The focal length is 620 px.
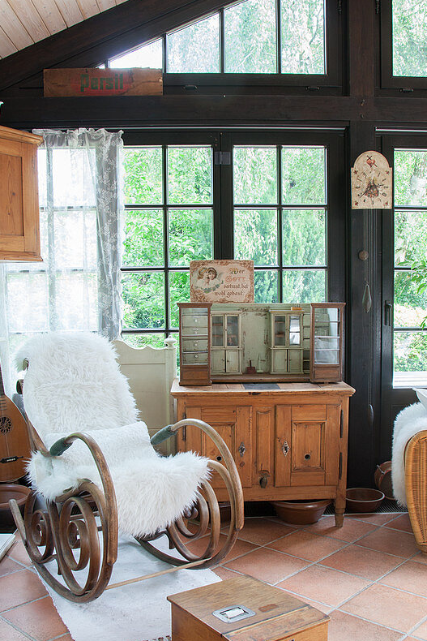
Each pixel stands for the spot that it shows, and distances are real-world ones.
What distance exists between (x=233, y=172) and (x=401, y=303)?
138 centimetres

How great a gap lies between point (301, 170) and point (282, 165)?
0.41 feet

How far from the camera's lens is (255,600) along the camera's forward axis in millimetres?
2119

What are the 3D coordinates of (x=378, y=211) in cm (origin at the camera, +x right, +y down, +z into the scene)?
(105, -69, 399)

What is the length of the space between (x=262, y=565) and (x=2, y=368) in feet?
6.10

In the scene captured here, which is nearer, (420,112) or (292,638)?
(292,638)

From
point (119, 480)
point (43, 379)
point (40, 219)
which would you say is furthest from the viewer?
point (40, 219)

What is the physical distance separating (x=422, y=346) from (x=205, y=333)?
1533 millimetres

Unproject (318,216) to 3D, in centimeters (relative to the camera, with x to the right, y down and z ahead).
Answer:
(67, -66, 401)

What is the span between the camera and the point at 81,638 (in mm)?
2283

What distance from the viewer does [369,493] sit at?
380 centimetres

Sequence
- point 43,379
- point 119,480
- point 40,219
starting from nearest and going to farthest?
point 119,480 < point 43,379 < point 40,219

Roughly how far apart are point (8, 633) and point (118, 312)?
6.24 feet

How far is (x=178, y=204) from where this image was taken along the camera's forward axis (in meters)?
3.93

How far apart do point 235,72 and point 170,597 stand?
3.08 metres

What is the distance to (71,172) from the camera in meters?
3.76

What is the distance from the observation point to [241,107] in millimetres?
3865

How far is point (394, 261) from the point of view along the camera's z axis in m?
4.05

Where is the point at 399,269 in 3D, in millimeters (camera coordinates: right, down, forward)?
(1212, -328, 4054)

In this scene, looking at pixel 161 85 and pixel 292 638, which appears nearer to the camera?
pixel 292 638

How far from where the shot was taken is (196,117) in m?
3.85

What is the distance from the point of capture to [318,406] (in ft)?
11.2

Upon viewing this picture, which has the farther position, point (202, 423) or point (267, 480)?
point (267, 480)
